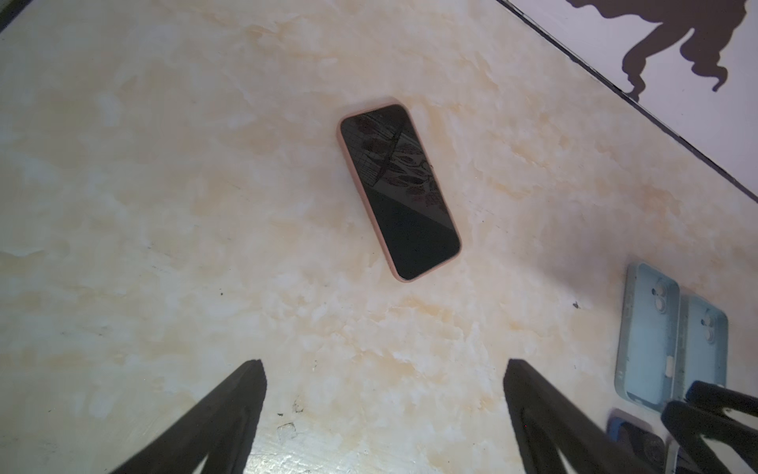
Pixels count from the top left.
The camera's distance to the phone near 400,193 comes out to 24.4 cm.
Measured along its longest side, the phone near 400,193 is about 14.9 cm.
